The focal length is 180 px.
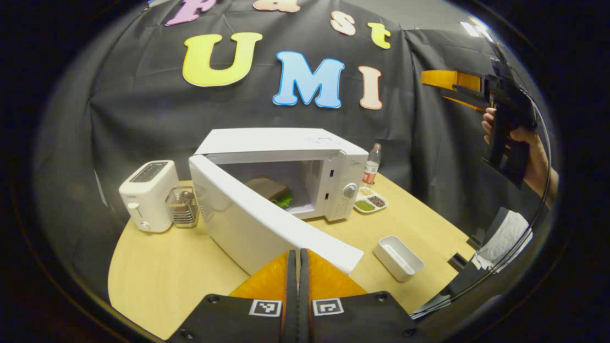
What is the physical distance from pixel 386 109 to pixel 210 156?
103.3cm

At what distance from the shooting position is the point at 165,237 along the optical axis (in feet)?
1.148

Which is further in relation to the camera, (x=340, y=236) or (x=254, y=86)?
(x=254, y=86)

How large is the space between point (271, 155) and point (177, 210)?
34.1cm

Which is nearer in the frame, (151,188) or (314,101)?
(151,188)

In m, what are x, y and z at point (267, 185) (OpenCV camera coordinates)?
(-0.124, 0.053, 0.574)

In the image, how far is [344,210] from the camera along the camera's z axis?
539 millimetres

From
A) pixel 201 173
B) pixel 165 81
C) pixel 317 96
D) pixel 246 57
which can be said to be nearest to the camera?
pixel 201 173

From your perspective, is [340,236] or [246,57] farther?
[246,57]

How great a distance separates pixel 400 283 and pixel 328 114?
2.794 ft

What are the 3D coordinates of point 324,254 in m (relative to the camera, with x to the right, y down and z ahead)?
(0.018, 0.083, 0.139)

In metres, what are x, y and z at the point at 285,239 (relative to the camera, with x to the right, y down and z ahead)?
(-0.018, 0.074, 0.157)

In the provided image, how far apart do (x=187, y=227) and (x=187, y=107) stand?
1.704 ft

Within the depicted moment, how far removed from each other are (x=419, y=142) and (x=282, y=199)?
3.312 ft

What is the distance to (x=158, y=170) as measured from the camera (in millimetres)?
398

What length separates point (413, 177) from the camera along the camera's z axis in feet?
3.551

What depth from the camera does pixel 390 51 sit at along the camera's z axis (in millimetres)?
816

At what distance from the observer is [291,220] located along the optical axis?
177 mm

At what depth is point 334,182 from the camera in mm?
497

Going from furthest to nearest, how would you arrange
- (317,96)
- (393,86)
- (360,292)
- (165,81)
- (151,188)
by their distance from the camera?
(393,86), (317,96), (165,81), (151,188), (360,292)

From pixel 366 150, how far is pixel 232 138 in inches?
31.74

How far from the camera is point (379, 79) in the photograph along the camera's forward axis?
34.28 inches

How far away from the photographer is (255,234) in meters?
0.194
